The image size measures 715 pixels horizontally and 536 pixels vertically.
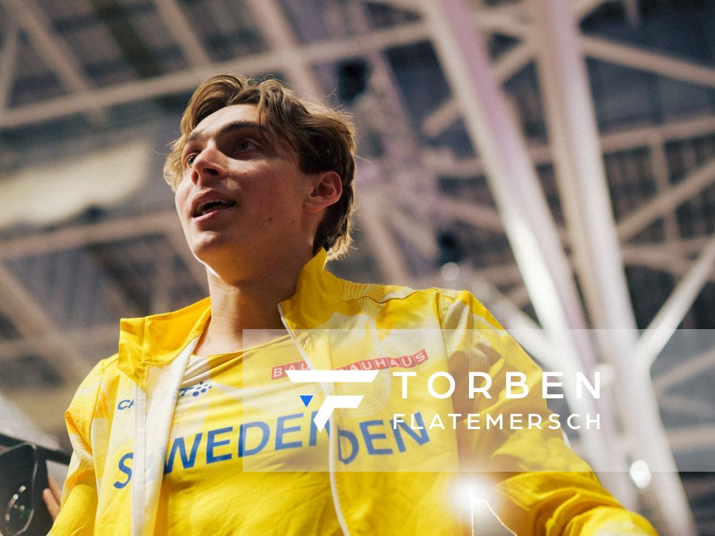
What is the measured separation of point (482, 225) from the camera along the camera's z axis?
10.3 m

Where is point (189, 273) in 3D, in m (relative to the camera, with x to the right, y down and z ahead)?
(-1.89, 0.06, 11.19)

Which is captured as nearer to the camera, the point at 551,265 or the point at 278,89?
the point at 278,89

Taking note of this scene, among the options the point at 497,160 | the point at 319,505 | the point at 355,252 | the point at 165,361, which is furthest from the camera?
the point at 355,252

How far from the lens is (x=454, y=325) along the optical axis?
5.33 ft

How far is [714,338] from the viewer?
1106cm

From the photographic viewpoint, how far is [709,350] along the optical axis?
34.3ft

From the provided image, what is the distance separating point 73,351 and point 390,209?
15.7ft

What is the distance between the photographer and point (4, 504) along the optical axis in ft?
6.47

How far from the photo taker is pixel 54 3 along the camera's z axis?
8489 millimetres

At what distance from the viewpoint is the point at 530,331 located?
9.02 meters

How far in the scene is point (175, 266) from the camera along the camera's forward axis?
36.4ft

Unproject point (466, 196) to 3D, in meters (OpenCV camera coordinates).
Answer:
(1.06, -0.71, 9.98)

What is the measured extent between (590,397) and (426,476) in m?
1.48

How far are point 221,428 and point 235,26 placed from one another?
24.6ft

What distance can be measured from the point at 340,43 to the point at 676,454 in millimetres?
6085

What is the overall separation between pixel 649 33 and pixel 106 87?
4.78 meters

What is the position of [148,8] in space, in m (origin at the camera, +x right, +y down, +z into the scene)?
(-1.82, -2.26, 8.51)

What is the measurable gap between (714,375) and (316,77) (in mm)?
5989

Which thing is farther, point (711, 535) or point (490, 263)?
point (711, 535)

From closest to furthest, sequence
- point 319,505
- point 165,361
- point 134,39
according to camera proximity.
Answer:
point 319,505, point 165,361, point 134,39

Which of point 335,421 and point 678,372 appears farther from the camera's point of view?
point 678,372

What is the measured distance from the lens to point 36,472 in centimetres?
200
